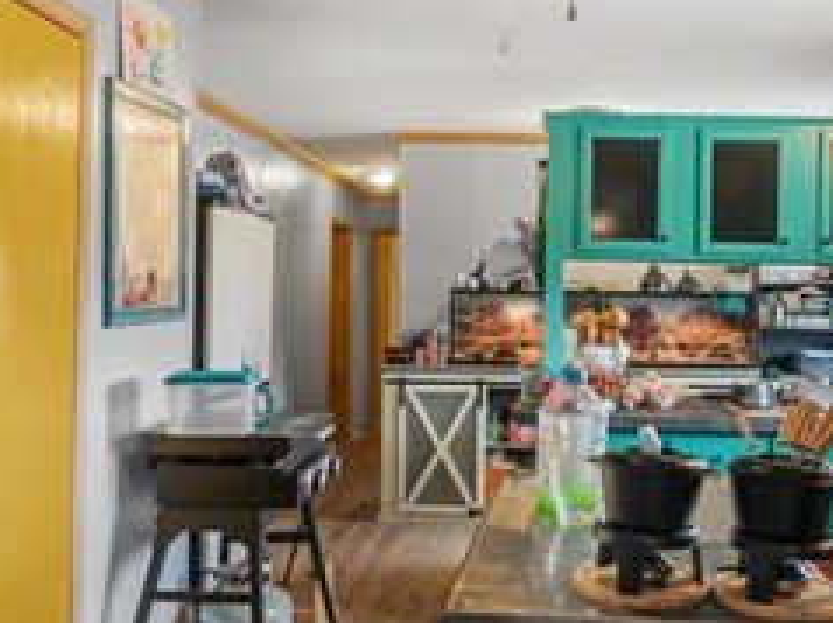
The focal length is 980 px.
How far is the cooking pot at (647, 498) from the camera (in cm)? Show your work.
Edges: (600, 472), (708, 472)
Real size ≈ 14.7 cm
Apparent size = 708 - 600 = 108 px
Distance = focal length * real size / apparent size = 980 * 14.7 / 108 = 133.4 cm
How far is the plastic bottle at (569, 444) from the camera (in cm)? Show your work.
Edges: (574, 365), (560, 523)
Real size ≈ 33.5 cm
Apparent size = sqrt((574 - 560)^2 + (523 - 365)^2) = 159 px
Distance = focal length * real size / apparent size = 980 * 33.5 / 159 = 206.5 cm
